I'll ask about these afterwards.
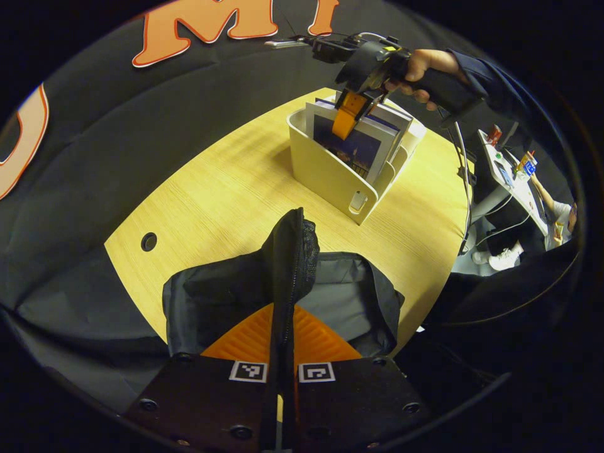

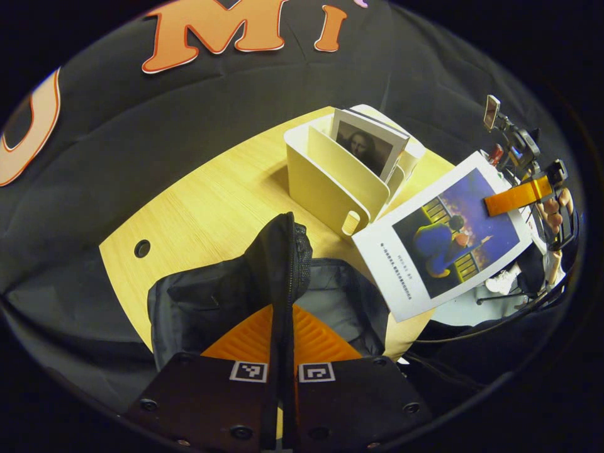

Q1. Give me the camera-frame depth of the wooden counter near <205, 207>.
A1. The wooden counter near <205, 207> is at a depth of 479mm.

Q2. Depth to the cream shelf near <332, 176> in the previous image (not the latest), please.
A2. The camera is separated from the cream shelf near <332, 176> in the previous image (not the latest) by 380mm.

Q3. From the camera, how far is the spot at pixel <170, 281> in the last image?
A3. In camera coordinates, the spot at pixel <170, 281> in the last image has a depth of 313mm.

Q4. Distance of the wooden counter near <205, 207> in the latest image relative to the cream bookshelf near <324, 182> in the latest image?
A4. Going straight from the cream bookshelf near <324, 182> in the latest image to the wooden counter near <205, 207> in the latest image covers 319mm.

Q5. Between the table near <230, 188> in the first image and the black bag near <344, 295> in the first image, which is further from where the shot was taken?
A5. Looking at the black bag near <344, 295> in the first image and the table near <230, 188> in the first image, the one further back is the table.

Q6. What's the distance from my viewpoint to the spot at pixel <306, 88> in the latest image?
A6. In camera coordinates, the spot at pixel <306, 88> in the latest image has a depth of 594mm.

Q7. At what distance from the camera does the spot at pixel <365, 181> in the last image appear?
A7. Along the camera's viewing axis, the spot at pixel <365, 181> in the last image is 394mm out.

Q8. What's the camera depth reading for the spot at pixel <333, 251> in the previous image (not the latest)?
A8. Along the camera's viewing axis, the spot at pixel <333, 251> in the previous image (not the latest) is 412mm out.

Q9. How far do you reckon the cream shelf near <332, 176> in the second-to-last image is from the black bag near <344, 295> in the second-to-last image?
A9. Taking depth into account, the cream shelf near <332, 176> in the second-to-last image and the black bag near <344, 295> in the second-to-last image are 260mm apart.

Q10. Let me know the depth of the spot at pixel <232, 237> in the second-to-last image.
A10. Relative to the camera, the spot at pixel <232, 237> in the second-to-last image sits at a depth of 423mm.

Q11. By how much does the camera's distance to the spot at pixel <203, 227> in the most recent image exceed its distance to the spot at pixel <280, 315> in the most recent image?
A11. Behind the spot at pixel <280, 315> in the most recent image, at a greater camera distance, sits the spot at pixel <203, 227> in the most recent image, by 335mm.

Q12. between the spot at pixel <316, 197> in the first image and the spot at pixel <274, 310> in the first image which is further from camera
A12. Measured from the camera, the farther of the spot at pixel <316, 197> in the first image and the spot at pixel <274, 310> in the first image is the spot at pixel <316, 197> in the first image.

